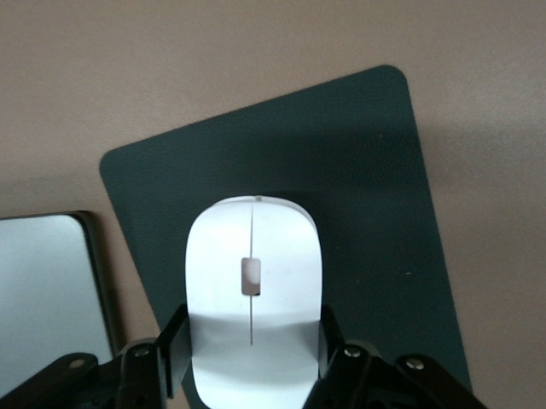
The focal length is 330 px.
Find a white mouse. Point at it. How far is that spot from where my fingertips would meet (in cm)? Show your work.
Where the fingertips would meet: pixel (254, 333), depth ≈ 16.4 cm
White mouse: pixel (252, 251), depth ≈ 13.0 cm
Forward = object depth − fingertip depth = 13.0 − 16.4 = -3.4 cm
Right of the fingertips ≈ 0.1 cm
Down from the fingertips ≈ -4.5 cm
Total distance = √(forward² + right² + down²) = √((-3.4)² + 0.1² + (-4.5)²) = 5.6 cm
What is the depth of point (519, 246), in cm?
17.5
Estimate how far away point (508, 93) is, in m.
0.161
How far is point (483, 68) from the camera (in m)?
0.160
